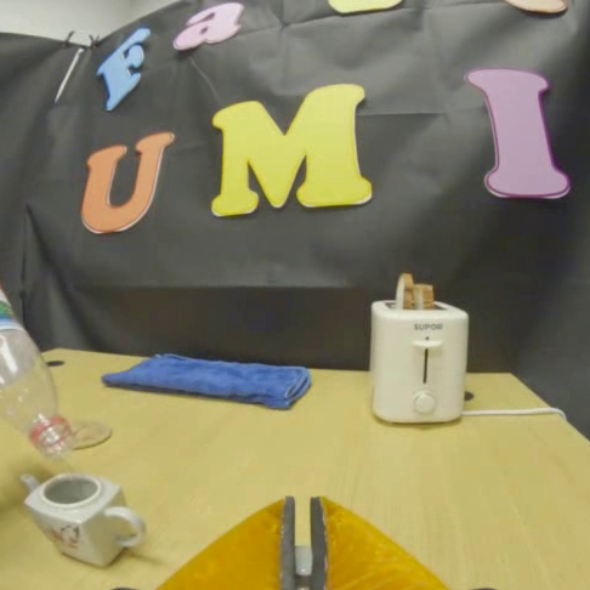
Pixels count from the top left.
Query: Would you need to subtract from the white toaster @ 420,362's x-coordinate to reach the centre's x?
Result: yes
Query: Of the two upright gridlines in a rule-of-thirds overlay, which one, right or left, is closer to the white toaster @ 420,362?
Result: right
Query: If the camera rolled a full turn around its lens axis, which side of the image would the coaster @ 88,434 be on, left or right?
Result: left
